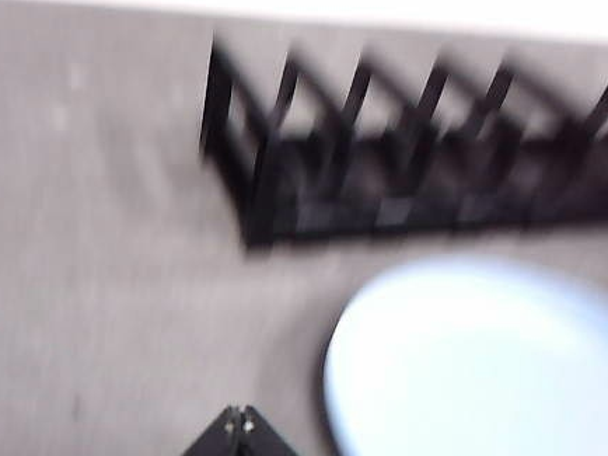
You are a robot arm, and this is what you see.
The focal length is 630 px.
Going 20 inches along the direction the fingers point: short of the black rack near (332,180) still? no
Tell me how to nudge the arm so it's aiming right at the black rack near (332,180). 2.2 inches right and 0.3 inches up
